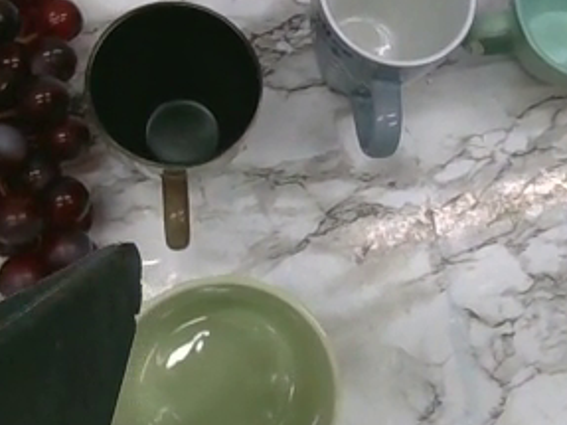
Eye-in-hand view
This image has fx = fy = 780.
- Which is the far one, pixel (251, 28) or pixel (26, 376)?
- Pixel (251, 28).
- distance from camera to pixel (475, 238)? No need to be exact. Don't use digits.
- Forty centimetres.
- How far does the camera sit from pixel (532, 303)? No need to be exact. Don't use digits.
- Thirty-nine centimetres.
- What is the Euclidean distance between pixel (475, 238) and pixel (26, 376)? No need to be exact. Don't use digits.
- Thirty-one centimetres.
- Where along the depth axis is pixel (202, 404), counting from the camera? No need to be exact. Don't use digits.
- Thirty-six centimetres.
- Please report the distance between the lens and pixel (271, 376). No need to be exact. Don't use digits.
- Thirty-seven centimetres.
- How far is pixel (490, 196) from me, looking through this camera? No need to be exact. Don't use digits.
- Forty centimetres.
